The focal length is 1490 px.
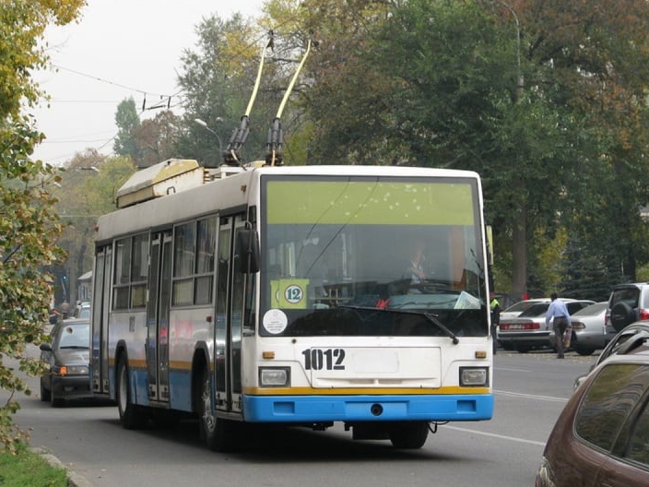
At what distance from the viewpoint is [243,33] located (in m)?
78.7

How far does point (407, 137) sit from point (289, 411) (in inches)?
1484

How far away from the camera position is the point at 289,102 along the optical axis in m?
61.5

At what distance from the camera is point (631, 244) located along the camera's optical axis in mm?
56011

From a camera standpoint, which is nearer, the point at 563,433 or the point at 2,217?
the point at 563,433

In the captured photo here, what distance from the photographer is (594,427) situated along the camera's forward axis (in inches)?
232

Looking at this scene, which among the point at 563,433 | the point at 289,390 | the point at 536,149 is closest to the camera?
the point at 563,433

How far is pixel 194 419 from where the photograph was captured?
849 inches

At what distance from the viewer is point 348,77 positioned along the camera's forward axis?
50590mm

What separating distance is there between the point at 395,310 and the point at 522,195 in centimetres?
3333

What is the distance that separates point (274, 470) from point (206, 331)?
2.30 m

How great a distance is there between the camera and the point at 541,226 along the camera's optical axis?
166ft

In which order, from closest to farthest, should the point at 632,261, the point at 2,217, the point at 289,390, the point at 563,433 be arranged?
the point at 563,433 → the point at 2,217 → the point at 289,390 → the point at 632,261

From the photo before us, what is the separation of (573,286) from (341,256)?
46385 millimetres

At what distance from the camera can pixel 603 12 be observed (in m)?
47.5

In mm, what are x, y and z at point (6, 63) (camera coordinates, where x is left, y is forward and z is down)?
(4720, 22240, -2679)

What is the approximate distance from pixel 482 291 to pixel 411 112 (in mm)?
34524

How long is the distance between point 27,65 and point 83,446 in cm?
854

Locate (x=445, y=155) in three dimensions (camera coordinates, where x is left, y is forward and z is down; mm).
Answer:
(-3981, 49050, -2891)

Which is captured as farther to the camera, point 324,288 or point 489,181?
point 489,181

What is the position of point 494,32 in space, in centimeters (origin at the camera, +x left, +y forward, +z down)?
(-538, 4718, -666)

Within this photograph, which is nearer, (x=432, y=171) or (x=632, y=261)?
(x=432, y=171)

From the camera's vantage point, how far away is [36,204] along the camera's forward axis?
1140 centimetres
